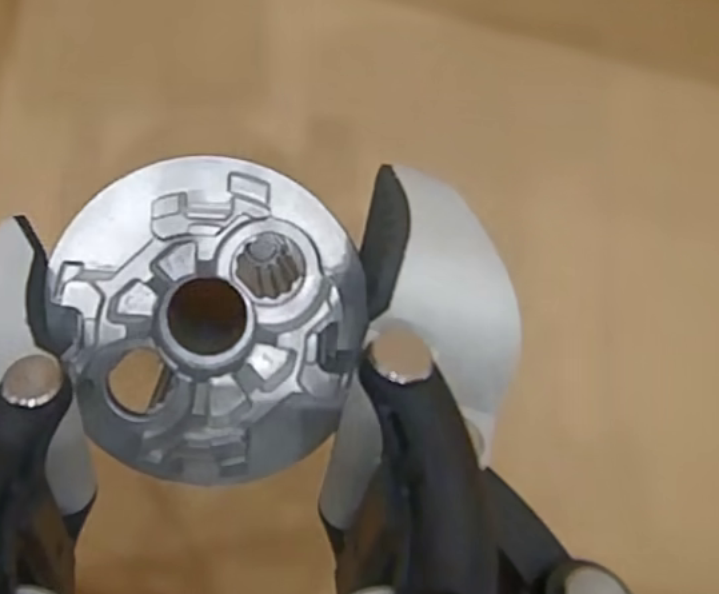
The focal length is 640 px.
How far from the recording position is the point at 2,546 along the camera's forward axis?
2.68 inches

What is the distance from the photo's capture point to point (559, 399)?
0.19 meters

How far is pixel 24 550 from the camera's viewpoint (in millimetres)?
73

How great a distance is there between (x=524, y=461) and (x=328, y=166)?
96 mm

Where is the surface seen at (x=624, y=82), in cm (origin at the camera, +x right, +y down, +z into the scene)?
(6.9, -5.4, 17.2)

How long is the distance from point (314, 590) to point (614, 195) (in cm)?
13.5

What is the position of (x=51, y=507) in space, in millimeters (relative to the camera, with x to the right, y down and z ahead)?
(-41, 29, 83)

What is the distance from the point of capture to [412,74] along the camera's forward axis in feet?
0.54

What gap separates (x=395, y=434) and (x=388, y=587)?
17 millimetres

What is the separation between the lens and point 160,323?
0.10 meters

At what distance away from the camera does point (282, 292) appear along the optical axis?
107 millimetres

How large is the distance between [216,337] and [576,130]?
0.12 meters

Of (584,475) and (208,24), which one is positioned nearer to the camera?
(208,24)

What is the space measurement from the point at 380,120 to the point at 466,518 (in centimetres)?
11.1

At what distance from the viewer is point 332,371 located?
109 mm

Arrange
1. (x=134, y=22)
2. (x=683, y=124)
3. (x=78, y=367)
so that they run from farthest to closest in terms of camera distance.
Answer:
(x=683, y=124), (x=134, y=22), (x=78, y=367)

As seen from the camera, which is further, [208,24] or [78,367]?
[208,24]

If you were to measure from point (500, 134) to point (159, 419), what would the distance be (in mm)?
115

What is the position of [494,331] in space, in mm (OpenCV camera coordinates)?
(19, 6, 102)

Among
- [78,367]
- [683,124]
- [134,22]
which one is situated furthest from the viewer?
[683,124]

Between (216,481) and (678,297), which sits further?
(678,297)

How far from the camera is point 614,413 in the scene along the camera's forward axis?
0.19 m

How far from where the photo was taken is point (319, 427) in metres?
0.11
